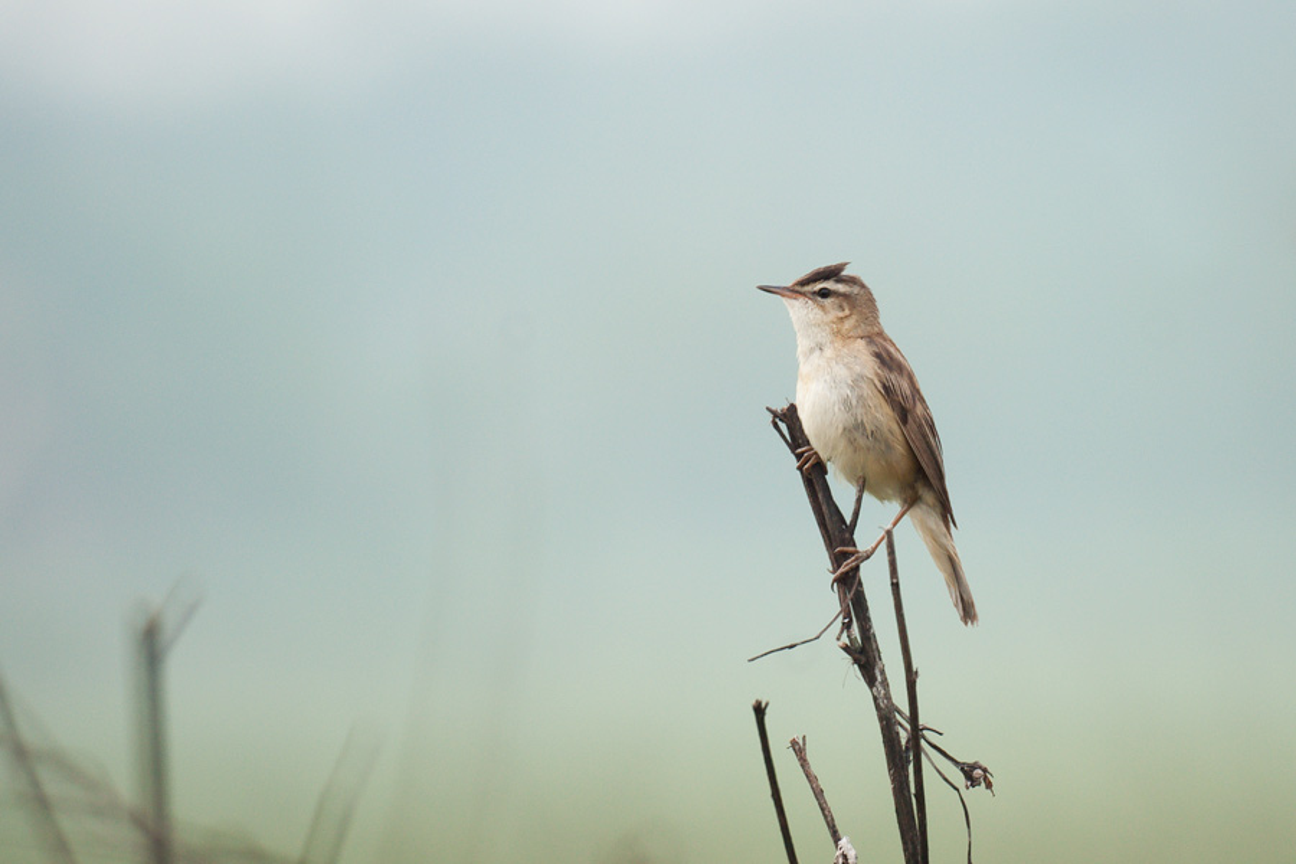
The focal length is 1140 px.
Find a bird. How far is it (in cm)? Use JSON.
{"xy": [870, 415], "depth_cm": 32.4}
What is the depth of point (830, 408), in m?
0.325
